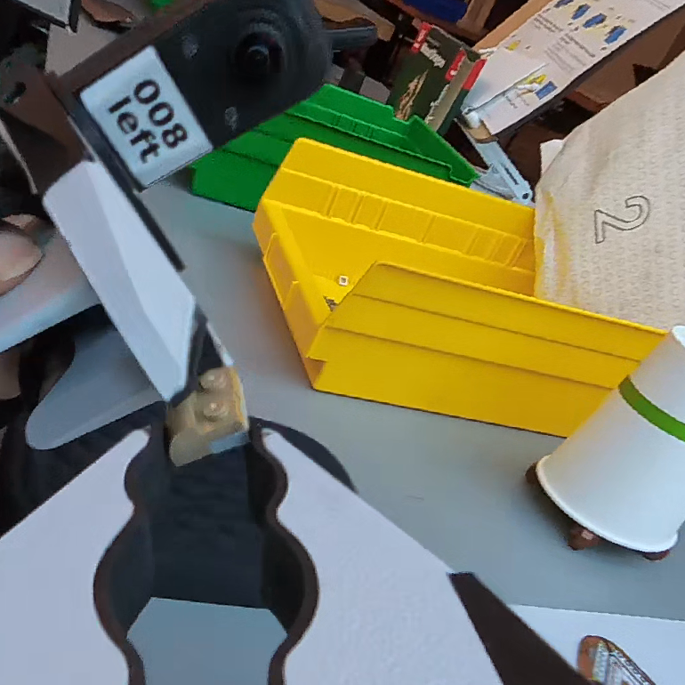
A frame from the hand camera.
Depth-wise, the spot at (x=42, y=214) or the spot at (x=611, y=261): which comes first?

The spot at (x=42, y=214)

Looking at this photo, is the spot at (x=229, y=423) or the spot at (x=602, y=221) farther from where the picture was taken?

The spot at (x=602, y=221)

camera to the spot at (x=215, y=272) longer than camera to the spot at (x=413, y=71)?

No

How far back from the lens is the spot at (x=676, y=550) in cm?

Roughly 50.2 centimetres

Distance of the spot at (x=229, y=423) relative to the spot at (x=611, y=261) in cm?

Roughly 53.0 centimetres

Estimate, in the real 3D scene, the distance from the spot at (x=42, y=214) to the spot at (x=602, y=221). Give it in cm.

Roughly 51.8 centimetres

